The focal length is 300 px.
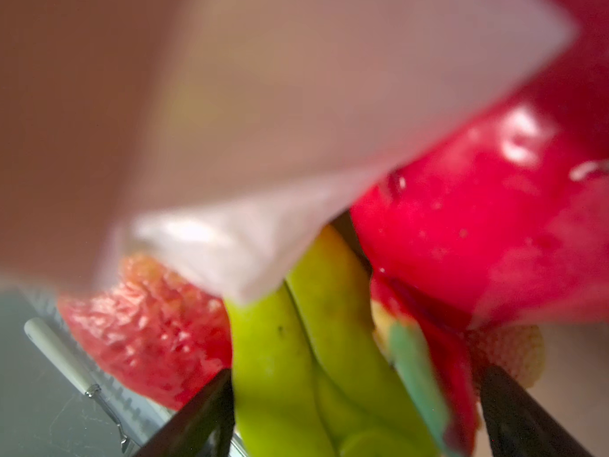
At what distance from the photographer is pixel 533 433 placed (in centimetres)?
6.7

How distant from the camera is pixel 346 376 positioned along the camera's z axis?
80 millimetres

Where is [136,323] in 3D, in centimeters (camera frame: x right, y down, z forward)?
(-4.6, 2.5, 9.5)

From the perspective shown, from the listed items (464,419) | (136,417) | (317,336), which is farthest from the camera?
(136,417)

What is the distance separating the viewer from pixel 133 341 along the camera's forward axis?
3.78 inches

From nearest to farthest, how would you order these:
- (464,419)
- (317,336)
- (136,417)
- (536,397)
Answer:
(464,419)
(317,336)
(536,397)
(136,417)

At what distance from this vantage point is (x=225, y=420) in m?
0.09

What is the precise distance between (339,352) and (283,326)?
0.02 metres

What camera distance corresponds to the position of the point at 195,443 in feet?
0.25

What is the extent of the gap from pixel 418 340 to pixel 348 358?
0.02 m

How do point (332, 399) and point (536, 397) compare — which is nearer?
point (332, 399)

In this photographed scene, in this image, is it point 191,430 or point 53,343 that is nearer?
point 191,430

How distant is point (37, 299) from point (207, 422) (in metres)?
0.31

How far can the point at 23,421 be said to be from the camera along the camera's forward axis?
37.7 centimetres

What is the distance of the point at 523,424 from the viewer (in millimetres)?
70

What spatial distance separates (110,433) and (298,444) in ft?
0.97

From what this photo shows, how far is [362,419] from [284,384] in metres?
0.02

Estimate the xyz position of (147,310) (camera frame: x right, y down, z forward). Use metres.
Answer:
(-0.043, 0.022, 0.094)

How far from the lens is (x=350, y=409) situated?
81 mm

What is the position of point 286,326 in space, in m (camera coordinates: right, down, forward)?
(-0.004, 0.024, 0.083)

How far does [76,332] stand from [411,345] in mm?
94

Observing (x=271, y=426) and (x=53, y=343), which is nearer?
(x=271, y=426)

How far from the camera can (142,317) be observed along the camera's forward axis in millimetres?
95
